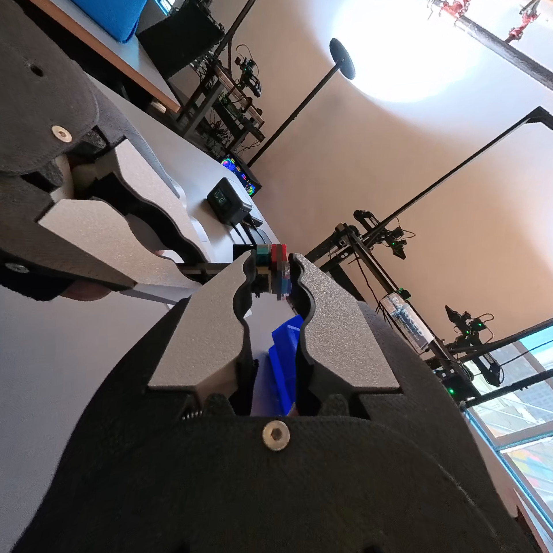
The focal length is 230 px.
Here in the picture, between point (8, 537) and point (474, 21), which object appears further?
point (474, 21)

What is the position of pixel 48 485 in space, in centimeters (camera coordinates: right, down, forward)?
(-11.4, 10.4, 11.5)

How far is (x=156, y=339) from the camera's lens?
3.02 inches

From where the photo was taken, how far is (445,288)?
2173 millimetres

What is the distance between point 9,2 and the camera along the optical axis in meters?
0.08

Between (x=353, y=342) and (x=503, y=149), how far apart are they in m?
2.95

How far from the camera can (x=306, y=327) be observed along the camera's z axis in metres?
0.08

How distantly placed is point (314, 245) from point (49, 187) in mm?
2798

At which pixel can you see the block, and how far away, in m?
[273,267], 0.147 m

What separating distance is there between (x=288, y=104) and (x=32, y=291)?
11.967 ft

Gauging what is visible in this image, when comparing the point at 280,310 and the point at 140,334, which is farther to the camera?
the point at 280,310

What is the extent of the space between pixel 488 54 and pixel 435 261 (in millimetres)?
1842

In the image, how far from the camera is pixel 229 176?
703mm

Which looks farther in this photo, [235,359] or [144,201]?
[144,201]

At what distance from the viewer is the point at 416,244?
229.4cm

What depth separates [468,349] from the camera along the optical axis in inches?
52.10

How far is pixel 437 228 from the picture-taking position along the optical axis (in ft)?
7.28

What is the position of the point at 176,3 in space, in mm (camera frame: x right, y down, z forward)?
(-1362, -3736, 3176)
